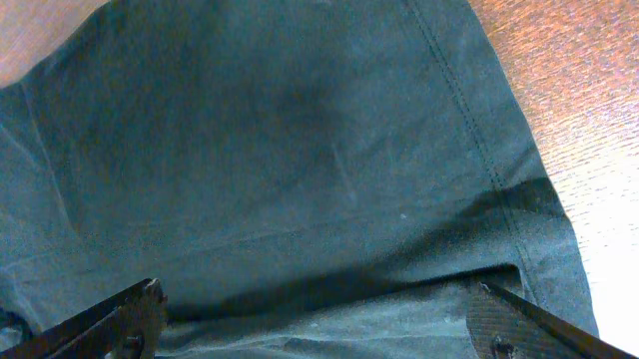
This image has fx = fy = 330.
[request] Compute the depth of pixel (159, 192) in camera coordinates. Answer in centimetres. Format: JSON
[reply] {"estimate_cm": 25}
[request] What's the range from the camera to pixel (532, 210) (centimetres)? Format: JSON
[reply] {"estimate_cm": 16}
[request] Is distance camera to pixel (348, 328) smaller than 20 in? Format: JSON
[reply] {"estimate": true}
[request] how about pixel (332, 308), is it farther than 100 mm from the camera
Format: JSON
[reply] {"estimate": true}
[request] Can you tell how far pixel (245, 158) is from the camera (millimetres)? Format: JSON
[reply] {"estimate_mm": 219}
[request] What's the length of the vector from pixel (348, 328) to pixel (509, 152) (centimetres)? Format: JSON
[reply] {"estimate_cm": 14}
